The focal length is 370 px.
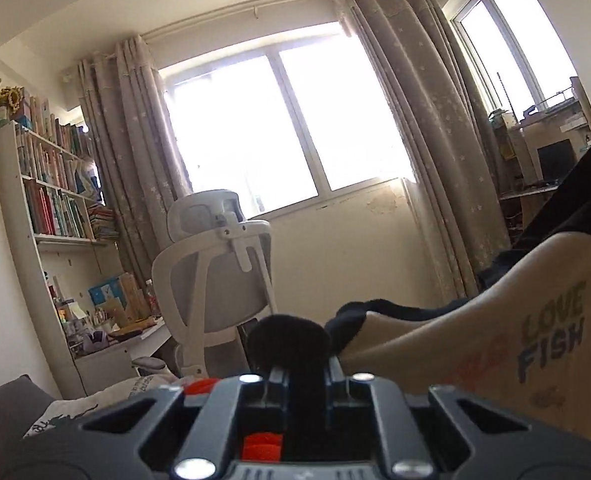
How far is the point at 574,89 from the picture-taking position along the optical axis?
159.4 centimetres

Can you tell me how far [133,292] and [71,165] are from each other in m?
0.819

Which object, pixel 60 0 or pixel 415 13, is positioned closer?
pixel 60 0

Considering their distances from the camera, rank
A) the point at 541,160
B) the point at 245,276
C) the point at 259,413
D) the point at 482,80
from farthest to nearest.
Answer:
the point at 482,80, the point at 541,160, the point at 245,276, the point at 259,413

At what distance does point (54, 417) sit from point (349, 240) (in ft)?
6.868

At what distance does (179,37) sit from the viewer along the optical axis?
229.0cm

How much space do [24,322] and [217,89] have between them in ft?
6.410

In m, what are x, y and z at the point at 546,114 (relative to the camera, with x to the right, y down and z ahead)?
(1.615, -0.861, 1.930)

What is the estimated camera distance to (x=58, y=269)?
163.9 cm

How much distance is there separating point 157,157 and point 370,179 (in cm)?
140.0

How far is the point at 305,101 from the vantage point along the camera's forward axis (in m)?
2.511

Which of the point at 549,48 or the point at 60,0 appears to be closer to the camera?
the point at 60,0

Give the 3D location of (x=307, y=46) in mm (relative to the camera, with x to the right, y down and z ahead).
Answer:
(86, -1456, 2532)

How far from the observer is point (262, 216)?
96.20 inches

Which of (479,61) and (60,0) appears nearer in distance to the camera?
(60,0)

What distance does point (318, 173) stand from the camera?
98.11 inches

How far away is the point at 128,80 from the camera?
2109 mm

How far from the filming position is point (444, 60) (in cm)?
241.9

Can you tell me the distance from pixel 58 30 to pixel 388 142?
7.529ft

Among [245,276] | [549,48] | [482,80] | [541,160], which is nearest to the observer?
[245,276]

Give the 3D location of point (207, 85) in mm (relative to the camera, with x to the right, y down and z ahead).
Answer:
(-622, -1102, 2436)

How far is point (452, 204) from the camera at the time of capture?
7.647 feet

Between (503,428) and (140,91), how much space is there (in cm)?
250.6
